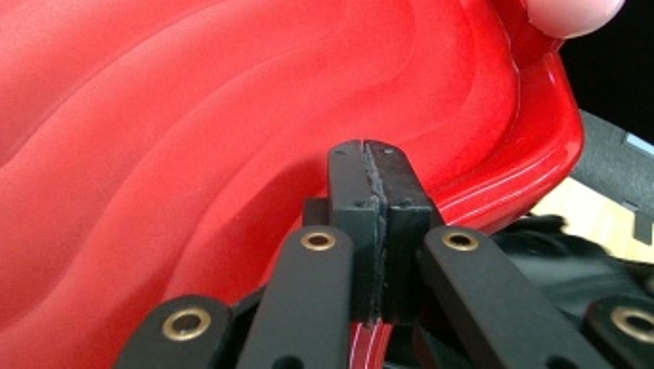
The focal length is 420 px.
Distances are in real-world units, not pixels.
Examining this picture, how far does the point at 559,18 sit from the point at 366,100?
0.238 ft

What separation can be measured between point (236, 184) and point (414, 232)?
5.5 cm

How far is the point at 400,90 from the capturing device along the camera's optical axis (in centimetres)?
14.2

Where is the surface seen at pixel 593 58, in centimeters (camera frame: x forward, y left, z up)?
(122.1, -79.1, 37.5)

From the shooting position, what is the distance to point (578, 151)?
0.133 metres

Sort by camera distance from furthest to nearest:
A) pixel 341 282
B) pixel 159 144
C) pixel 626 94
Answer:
1. pixel 626 94
2. pixel 159 144
3. pixel 341 282

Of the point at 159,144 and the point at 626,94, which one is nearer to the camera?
the point at 159,144

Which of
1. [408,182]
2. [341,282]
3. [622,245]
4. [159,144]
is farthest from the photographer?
[622,245]

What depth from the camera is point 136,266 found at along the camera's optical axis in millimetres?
102

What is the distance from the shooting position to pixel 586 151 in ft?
4.763

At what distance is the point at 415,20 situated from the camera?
0.152m

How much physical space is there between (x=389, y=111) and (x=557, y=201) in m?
0.483

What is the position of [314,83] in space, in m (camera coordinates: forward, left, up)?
(0.132, 0.004, 0.032)

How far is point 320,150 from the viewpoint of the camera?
11.9 centimetres

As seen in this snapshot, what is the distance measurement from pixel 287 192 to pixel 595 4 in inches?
4.58

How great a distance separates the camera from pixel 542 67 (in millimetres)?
156

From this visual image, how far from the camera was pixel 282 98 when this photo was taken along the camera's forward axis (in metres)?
0.126

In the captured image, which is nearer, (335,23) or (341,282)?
(341,282)

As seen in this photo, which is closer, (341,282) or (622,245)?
(341,282)

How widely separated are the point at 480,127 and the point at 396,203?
0.082 metres

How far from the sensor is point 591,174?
54.94 inches

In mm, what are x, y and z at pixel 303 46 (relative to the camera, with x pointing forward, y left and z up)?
(134, 8, 45)

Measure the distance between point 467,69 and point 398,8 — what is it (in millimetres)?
34
